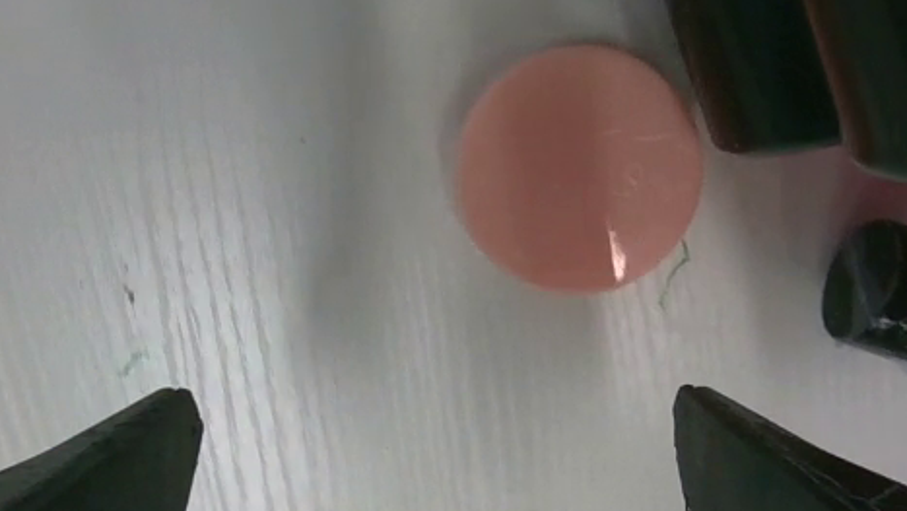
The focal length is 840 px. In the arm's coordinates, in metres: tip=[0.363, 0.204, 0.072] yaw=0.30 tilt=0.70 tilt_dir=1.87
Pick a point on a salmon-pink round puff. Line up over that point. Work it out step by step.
Salmon-pink round puff: at (577, 156)
Where the gripper would land: (431, 331)
Gap right in the image: about 0.032 m
Gap up in the image: about 0.042 m
Image right, in the arm's axes = (cos(yaw), sin(yaw)) = (cos(0.30), sin(0.30)) = (0.955, 0.296)
Image up, in the arm's axes = (-sin(yaw), cos(yaw)) = (-0.296, 0.955)
Move = gap right * image right + gap up * image up = 0.032 * (0.955, 0.296) + 0.042 * (-0.296, 0.955) = (0.018, 0.050) m
Goal = tip + move = (0.363, 0.204) + (0.018, 0.050) = (0.381, 0.254) m
Distance to move = sqrt(0.018^2 + 0.050^2) = 0.053 m
Lined up to begin with (within 0.02 m)? 0.053 >= 0.02, so no
